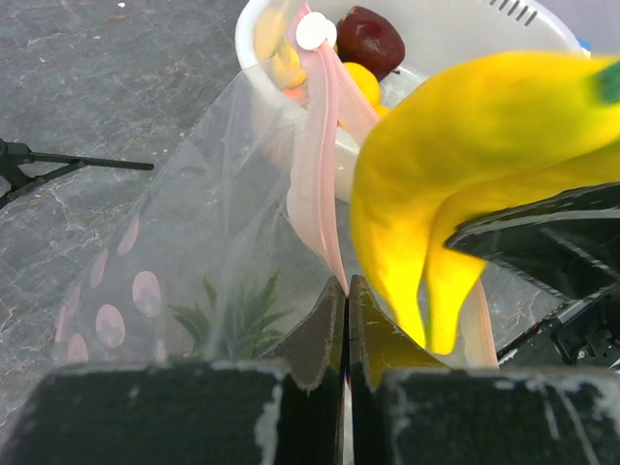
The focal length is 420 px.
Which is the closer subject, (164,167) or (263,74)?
(263,74)

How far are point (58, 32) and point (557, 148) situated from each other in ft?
1.76

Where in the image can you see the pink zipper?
(314, 165)

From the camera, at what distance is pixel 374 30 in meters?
0.48

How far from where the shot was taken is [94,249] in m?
0.40

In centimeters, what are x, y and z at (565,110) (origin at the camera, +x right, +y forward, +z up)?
(5.3, 8.2, 2.6)

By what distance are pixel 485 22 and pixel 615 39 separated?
0.33 meters

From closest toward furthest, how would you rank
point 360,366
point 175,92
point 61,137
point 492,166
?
point 360,366 < point 492,166 < point 61,137 < point 175,92

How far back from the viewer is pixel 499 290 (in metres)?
0.48

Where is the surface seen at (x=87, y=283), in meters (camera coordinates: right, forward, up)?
(-0.195, 0.390, -0.045)

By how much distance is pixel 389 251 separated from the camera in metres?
0.16

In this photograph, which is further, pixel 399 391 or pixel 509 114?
pixel 509 114

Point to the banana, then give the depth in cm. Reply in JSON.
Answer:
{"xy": [479, 136], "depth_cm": 9.2}

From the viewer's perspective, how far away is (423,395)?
0.102 feet

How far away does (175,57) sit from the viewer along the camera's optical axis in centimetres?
49.2

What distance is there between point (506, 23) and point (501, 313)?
1.102 ft

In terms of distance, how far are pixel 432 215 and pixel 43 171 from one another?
399 mm

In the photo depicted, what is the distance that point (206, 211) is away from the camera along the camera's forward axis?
0.42 meters

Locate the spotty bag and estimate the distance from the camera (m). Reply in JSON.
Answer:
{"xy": [188, 213], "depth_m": 0.420}

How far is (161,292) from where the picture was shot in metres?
0.39
